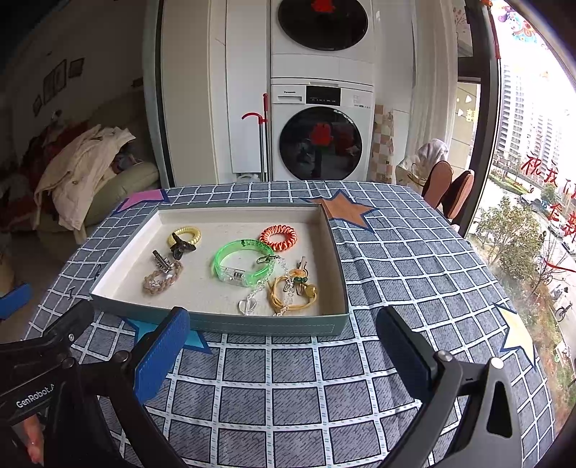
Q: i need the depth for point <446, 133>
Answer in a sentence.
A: Point <446, 133> appears at a camera distance of 0.793 m.
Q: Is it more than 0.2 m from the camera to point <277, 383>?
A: No.
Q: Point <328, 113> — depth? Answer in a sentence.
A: From the viewpoint of this photo, point <328, 113> is 1.073 m away.
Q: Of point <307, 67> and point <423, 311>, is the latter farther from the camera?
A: No.
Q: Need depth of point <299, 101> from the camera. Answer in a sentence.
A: From where the picture was taken, point <299, 101> is about 1.043 m away.
